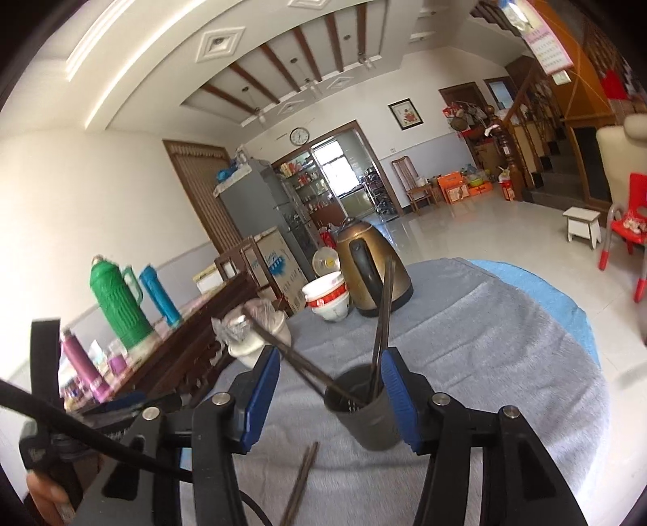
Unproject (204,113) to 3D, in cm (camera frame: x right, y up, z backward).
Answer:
(-158.9, 221.9, -235.2)

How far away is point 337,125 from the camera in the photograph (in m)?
3.861

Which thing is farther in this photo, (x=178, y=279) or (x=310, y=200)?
(x=310, y=200)

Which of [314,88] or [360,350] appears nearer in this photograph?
[360,350]

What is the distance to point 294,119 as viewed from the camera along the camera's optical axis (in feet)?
12.606

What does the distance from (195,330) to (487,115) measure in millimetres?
5678

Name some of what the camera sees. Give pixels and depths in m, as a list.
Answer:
- dark grey cylindrical utensil cup [364,412]: 0.234 m

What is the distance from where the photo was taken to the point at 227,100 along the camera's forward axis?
7.657 feet

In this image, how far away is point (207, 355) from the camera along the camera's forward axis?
27.59 inches

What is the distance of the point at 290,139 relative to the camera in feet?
13.244

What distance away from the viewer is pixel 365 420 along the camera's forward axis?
0.785ft

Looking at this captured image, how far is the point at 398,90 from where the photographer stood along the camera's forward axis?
340.0 cm

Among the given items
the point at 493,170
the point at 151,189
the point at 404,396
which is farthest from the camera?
the point at 493,170

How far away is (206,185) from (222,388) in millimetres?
2899

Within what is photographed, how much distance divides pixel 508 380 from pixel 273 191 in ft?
10.239

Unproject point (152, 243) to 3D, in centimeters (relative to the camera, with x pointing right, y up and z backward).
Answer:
(-147.2, 35.2, -169.9)

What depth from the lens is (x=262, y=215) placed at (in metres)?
2.894

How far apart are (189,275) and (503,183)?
3.715 m
